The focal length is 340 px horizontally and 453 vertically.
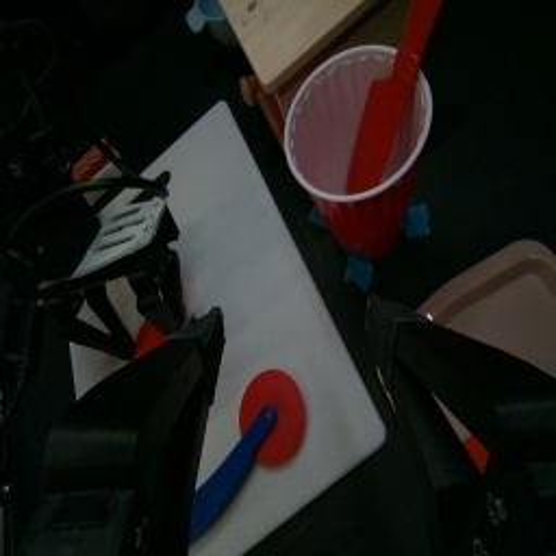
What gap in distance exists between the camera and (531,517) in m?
0.07

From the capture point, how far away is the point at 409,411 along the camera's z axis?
0.12 meters

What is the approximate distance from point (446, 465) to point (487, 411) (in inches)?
1.44

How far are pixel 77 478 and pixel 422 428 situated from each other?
9.8 centimetres

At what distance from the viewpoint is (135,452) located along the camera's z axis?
69 mm

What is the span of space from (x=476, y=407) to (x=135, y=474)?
0.08 m

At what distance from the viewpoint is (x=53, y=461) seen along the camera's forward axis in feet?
0.23

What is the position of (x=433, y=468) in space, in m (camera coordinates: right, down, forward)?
(0.047, 0.044, 0.104)

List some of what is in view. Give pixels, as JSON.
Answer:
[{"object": "round red blob", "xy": [281, 396]}, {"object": "red cup", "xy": [359, 224]}]

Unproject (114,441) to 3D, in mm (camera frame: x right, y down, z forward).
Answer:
(-34, 26, 70)

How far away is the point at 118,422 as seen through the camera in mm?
73

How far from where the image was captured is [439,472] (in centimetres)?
10.3

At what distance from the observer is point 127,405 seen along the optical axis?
7.8 centimetres

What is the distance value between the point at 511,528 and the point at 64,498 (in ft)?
0.30

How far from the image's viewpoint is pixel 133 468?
6.9 centimetres
